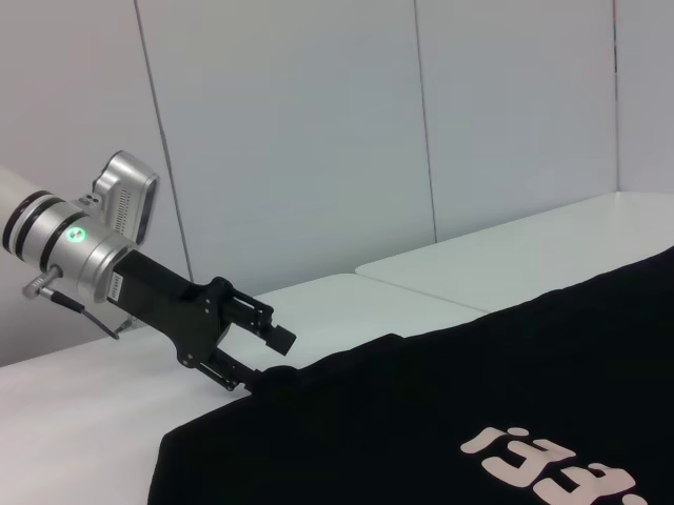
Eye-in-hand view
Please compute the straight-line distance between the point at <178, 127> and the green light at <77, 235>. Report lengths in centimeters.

33.4 centimeters

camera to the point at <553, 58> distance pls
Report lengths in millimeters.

1045 millimeters

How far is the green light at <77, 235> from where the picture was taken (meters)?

0.505 meters

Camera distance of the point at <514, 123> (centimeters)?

103.8 centimeters

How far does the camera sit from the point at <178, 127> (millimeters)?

807 millimeters

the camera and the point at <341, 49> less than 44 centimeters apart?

No

